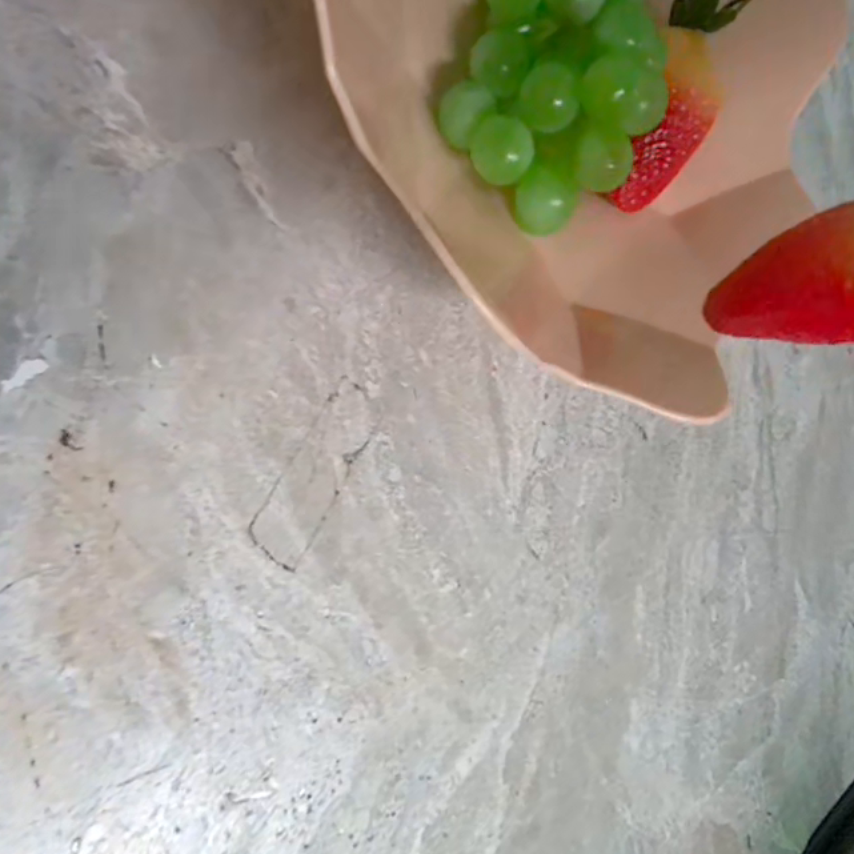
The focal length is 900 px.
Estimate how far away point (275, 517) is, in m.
0.242
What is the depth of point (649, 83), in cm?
25.8
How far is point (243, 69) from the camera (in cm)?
24.0
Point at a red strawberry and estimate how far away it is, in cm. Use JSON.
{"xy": [825, 284], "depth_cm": 21.6}
